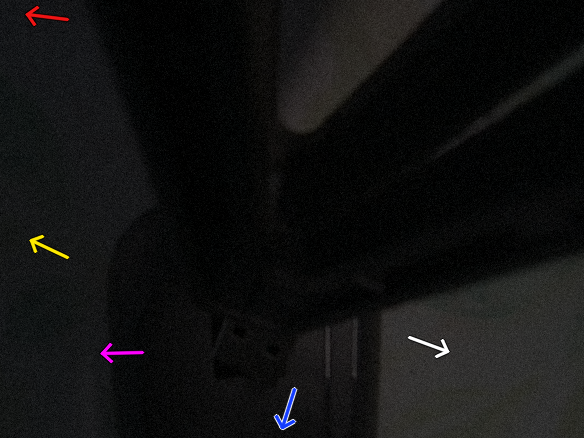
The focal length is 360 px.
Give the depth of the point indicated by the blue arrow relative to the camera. 6.5 cm
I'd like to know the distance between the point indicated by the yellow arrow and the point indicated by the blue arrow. 7.0 cm
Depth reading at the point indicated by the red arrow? 7.9 cm
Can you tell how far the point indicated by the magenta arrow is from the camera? 8.2 cm
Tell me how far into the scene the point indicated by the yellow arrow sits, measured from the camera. 8.0 cm
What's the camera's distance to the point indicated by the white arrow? 9.2 cm
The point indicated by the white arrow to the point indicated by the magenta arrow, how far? 8.6 cm
